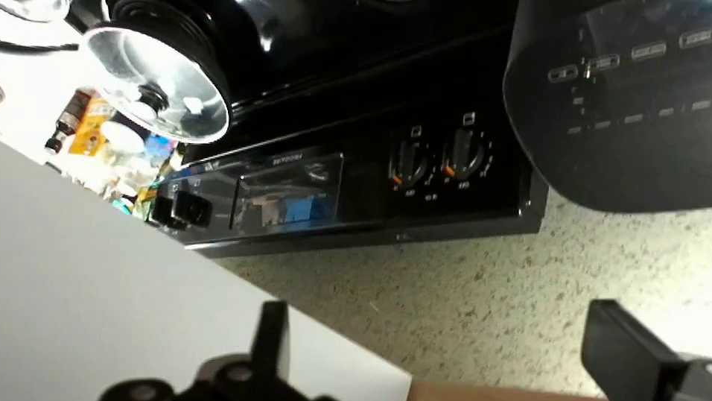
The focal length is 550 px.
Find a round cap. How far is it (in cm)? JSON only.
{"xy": [157, 84], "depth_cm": 91.1}
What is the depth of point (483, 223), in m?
0.634
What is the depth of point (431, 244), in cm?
81.0
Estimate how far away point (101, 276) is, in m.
0.221
